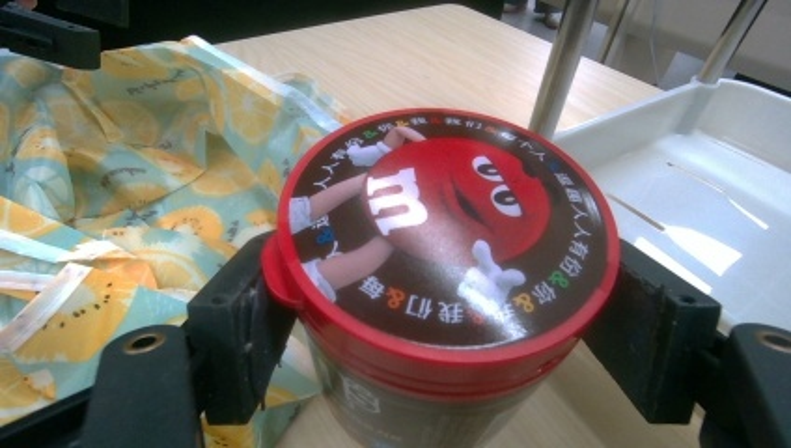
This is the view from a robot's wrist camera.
### Camera distance of the red lid at (443, 247)? Answer in centimeters.
7.3

### Does the width of the red lid at (443, 247) exceed 4 cm?
Yep.

